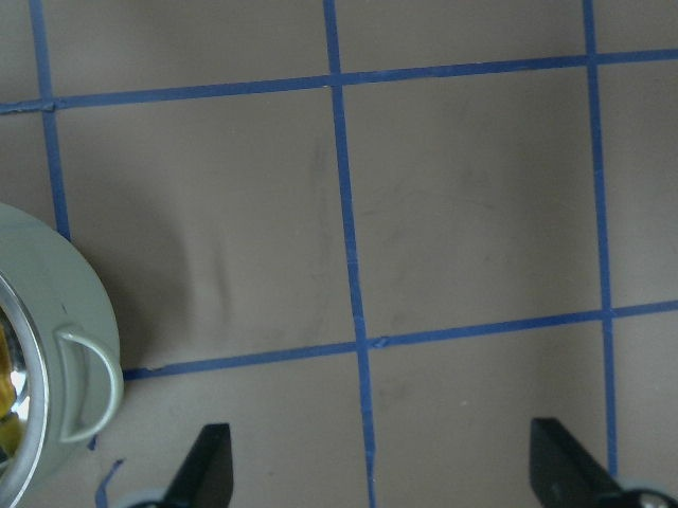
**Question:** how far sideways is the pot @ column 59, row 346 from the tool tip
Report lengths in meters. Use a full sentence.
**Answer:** The off-center distance of the pot from the gripper centerline is 0.188 m left.

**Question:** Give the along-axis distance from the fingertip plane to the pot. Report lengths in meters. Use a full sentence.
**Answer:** The forward offset of the pot from the gripper's fingertips along the gripper's axis is 0.144 m.

